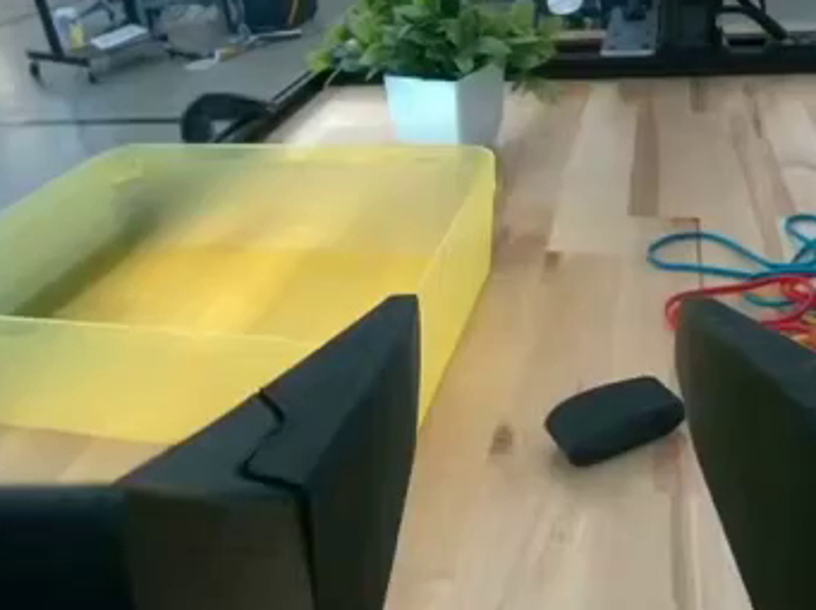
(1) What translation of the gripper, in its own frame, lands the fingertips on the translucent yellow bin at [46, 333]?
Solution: 18.0 cm left / 9.9 cm down / 16.7 cm forward
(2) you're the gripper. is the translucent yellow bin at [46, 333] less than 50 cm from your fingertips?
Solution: yes
